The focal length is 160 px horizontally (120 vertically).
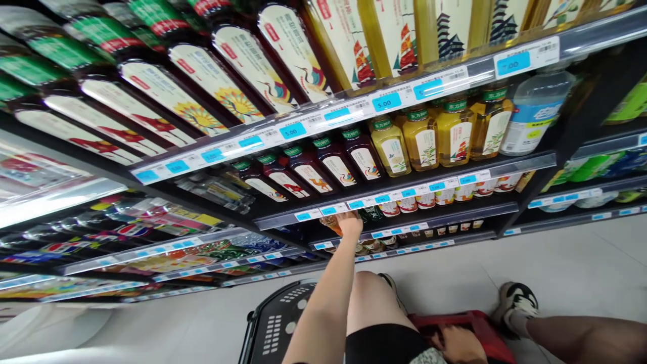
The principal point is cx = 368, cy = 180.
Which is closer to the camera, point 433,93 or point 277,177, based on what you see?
point 433,93

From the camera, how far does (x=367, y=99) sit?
240 mm

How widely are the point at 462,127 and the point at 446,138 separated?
0.041 metres

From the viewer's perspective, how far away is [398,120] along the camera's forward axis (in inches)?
17.24

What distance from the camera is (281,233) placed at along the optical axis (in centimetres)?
62.4

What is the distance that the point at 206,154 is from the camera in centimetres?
28.6

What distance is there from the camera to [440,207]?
0.673 meters

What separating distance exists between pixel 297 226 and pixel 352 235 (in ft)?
1.506

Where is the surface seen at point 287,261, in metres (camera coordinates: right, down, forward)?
(-0.515, 0.683, 1.017)

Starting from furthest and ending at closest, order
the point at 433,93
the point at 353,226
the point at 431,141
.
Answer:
the point at 353,226
the point at 431,141
the point at 433,93

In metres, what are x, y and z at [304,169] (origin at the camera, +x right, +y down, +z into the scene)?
(-0.162, -0.036, 0.405)

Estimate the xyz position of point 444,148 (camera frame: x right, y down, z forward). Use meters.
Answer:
(0.190, -0.106, 0.405)

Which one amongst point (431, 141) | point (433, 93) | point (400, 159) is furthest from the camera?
point (400, 159)

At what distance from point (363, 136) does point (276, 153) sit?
24.0cm

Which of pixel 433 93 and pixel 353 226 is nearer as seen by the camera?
pixel 433 93

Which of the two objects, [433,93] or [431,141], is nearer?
[433,93]

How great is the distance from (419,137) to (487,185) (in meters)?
0.409

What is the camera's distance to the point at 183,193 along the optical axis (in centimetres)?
39.3

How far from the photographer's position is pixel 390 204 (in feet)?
1.982

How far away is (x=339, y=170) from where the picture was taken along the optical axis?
16.57 inches

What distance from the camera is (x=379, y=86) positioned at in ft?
0.797

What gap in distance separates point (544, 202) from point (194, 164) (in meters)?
1.025

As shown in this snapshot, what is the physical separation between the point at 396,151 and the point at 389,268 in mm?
949
